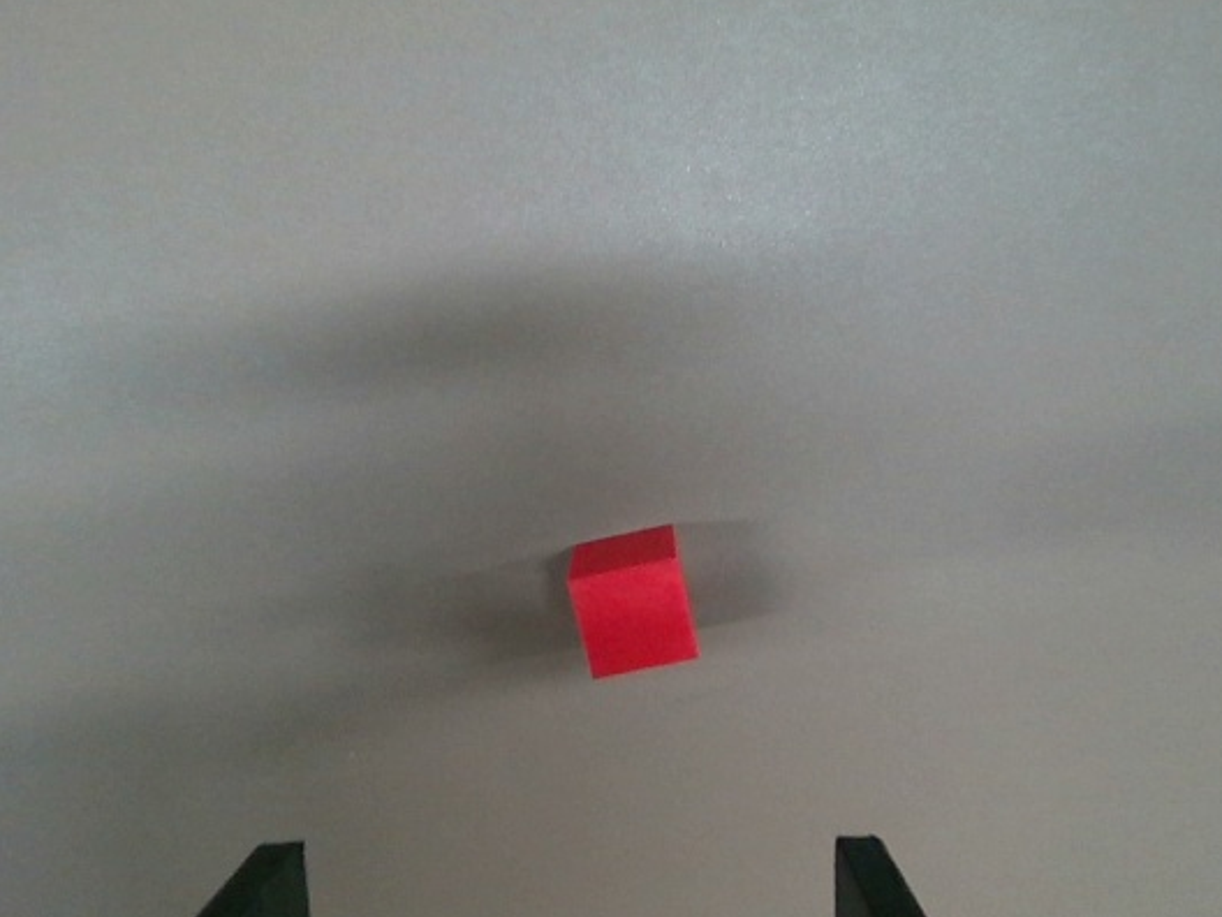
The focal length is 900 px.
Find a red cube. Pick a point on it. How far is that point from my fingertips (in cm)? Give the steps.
Where the fingertips would meet: at (573, 856), depth ≈ 16.4 cm
Red cube: at (632, 600), depth ≈ 28.0 cm
Ahead = object depth - fingertip depth = 28.0 - 16.4 = 11.6 cm
Right of the fingertips ≈ 1.1 cm
Down from the fingertips ≈ -3.8 cm
Total distance = sqrt(ahead^2 + right^2 + down^2) = sqrt(11.6^2 + 1.1^2 + (-3.8)^2) = 12.3 cm
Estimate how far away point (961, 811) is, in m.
0.339
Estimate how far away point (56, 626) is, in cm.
31.5
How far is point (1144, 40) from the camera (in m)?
0.261
